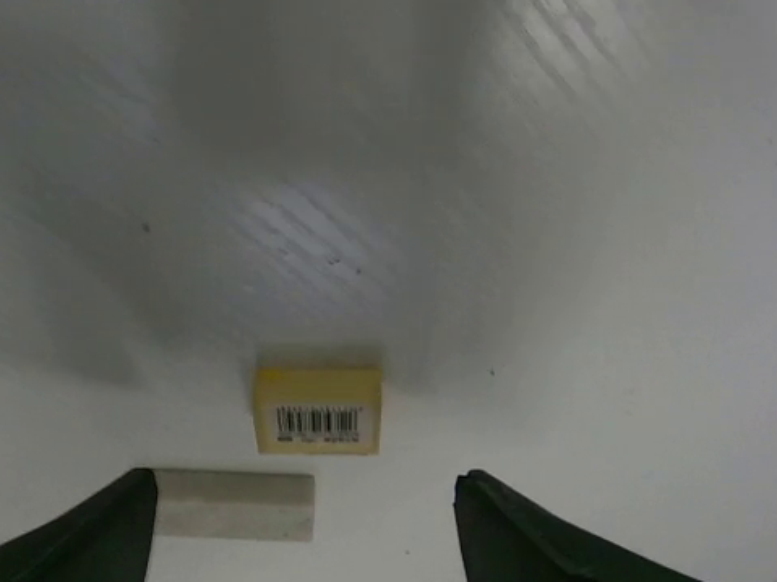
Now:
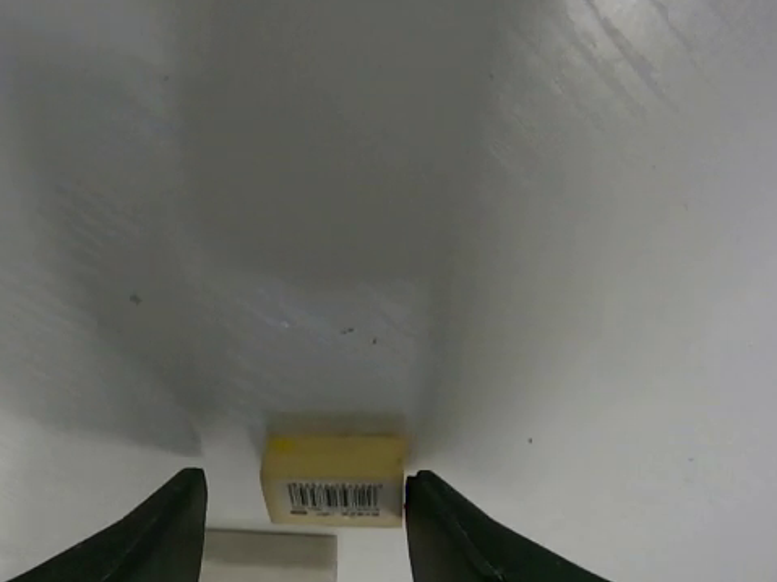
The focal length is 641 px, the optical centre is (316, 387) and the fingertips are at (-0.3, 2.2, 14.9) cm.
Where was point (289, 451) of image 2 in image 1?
[276, 380]
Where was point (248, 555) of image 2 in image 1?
[228, 493]
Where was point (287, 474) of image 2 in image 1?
[276, 398]
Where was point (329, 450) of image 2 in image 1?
[313, 379]
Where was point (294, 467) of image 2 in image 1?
[281, 393]
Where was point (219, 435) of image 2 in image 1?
[209, 368]
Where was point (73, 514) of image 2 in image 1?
[36, 457]
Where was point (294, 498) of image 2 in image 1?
[282, 423]
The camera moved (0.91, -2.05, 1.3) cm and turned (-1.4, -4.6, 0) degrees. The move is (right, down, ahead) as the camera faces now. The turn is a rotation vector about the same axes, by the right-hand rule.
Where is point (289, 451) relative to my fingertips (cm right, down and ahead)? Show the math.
Same point in image 1: (276, 380)
Lens distortion: small
Corrected for the turn = (276, 380) rotated by (1.4, 4.6, 0) degrees = (328, 364)
Shift in y = 364 - 451 = -87 px
Pixels from centre = 364 - 387 = -23 px
Depth = (focal length * move down - pixels from centre * move ahead) / shift = (641 * (-2.05) - (-23) * 1.3) / (-87) = (-1314.05 - (-29.9)) / (-87) = -1284.15 / (-87) = 14.8 cm
Right of the camera = (x - centre x) * depth / focal length = (289 - 316) * 14.8 / 641 = -0.6 cm
Down from the camera = (y - centre y) * depth / focal length = (451 - 387) * 14.8 / 641 = 1.5 cm
Offset = (right, down, depth) - fingertips = (-0.6, 1.5, 14.8) - (-0.3, 2.2, 14.9) = (-0.3, -0.7, -0.1) cm
Between the fingers? yes
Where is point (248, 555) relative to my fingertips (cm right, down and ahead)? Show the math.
Same point in image 1: (228, 493)
Lens distortion: small
Corrected for the turn = (228, 493) rotated by (1.4, 4.6, 0) degrees = (280, 476)
Shift in y = 476 - 555 = -79 px
Pixels from centre = 476 - 387 = 89 px
Depth = (focal length * move down - pixels from centre * move ahead) / shift = (641 * (-2.05) - 89 * 1.3) / (-79) = (-1314.05 - 115.7) / (-79) = -1429.75 / (-79) = 18.1 cm
Right of the camera = (x - centre x) * depth / focal length = (248 - 316) * 18.1 / 641 = -1.9 cm
Down from the camera = (y - centre y) * depth / focal length = (555 - 387) * 18.1 / 641 = 4.7 cm
Offset = (right, down, depth) - fingertips = (-1.9, 4.7, 18.1) - (-0.3, 2.2, 14.9) = (-1.6, 2.5, 3.2) cm
Between the fingers? no
